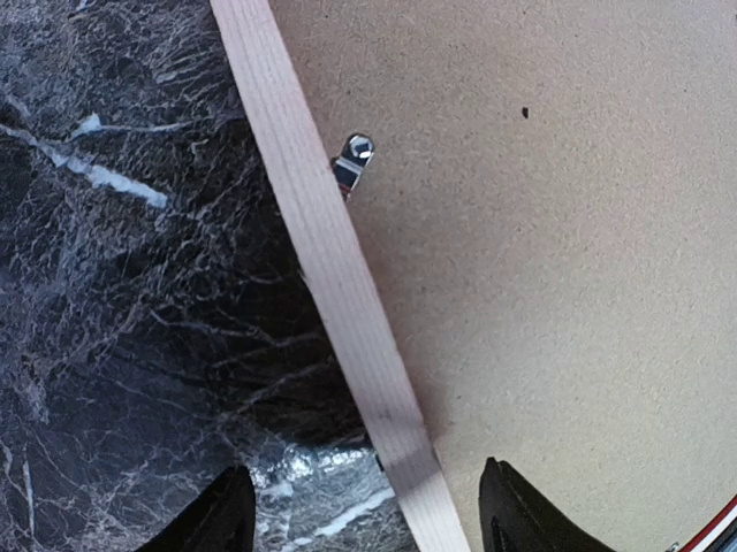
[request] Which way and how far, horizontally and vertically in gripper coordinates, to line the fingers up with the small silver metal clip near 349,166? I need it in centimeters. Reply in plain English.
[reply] The alignment correction needed for the small silver metal clip near 349,166 in the end effector's frame is 1 centimeter to the left and 7 centimeters up.
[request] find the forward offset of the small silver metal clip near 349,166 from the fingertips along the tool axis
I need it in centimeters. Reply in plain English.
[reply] The gripper's remaining advance to be level with the small silver metal clip near 349,166 is 5 centimeters.
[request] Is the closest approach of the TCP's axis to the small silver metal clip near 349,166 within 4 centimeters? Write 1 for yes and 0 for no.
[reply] 0
